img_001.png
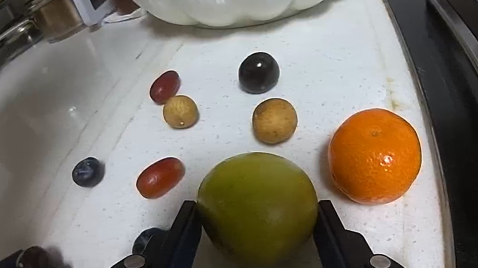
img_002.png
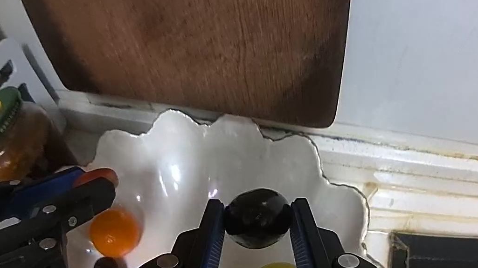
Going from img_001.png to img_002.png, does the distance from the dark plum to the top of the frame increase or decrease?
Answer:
Increase
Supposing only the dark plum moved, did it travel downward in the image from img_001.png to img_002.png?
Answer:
Yes
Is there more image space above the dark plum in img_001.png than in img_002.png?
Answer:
No
